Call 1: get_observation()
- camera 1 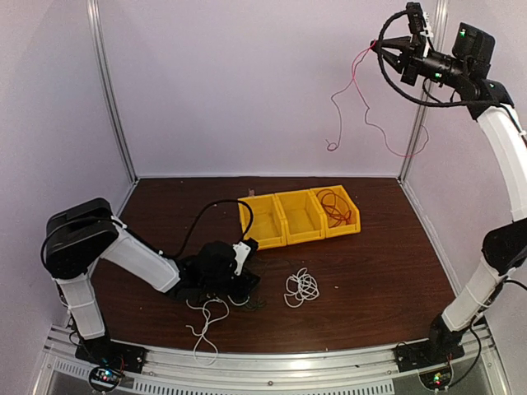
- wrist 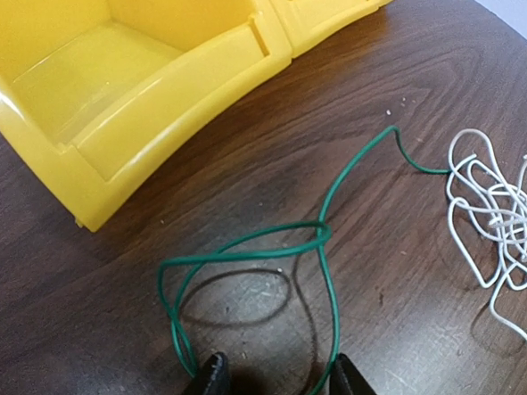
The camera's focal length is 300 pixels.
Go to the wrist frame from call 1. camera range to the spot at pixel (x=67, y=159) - 8.0 cm
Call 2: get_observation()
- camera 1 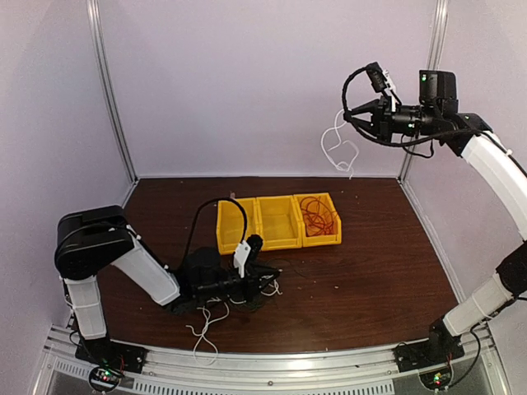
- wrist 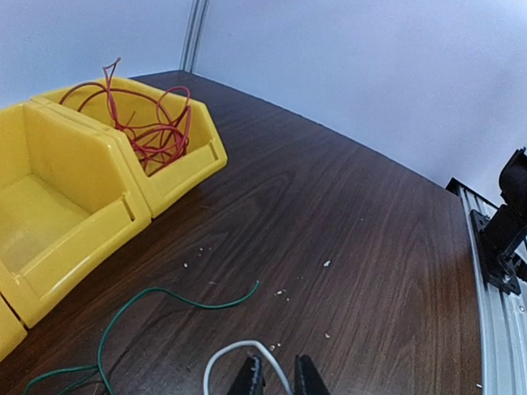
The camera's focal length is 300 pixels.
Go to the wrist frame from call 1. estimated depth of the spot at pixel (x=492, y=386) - 9.2 cm
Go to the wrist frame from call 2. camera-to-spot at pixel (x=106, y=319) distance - 16.7 cm
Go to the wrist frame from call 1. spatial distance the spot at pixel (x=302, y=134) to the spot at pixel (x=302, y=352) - 10.3 cm
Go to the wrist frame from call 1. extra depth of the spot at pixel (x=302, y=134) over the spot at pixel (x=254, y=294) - 4.0 cm
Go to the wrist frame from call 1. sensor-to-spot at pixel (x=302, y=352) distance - 10.0 cm
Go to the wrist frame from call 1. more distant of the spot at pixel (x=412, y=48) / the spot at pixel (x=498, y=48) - The spot at pixel (x=498, y=48)
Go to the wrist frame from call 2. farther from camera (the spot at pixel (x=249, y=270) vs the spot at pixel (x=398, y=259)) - The spot at pixel (x=398, y=259)
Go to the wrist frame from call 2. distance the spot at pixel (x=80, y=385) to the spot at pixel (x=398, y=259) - 30.4 cm
